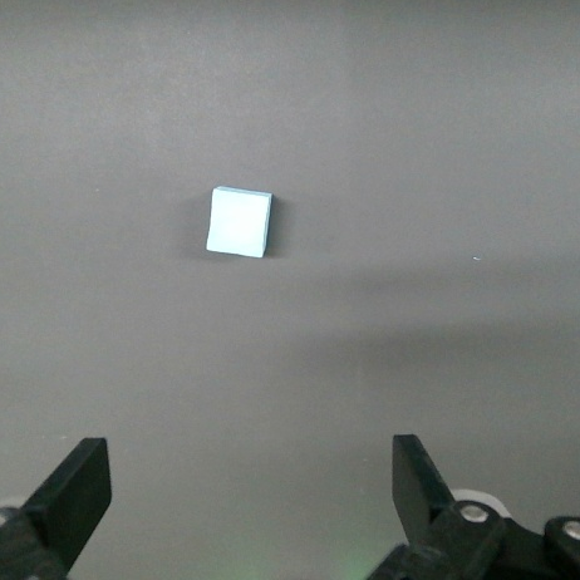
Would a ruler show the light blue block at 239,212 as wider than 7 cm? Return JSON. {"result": false}
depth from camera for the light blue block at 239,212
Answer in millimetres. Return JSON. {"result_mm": 492}
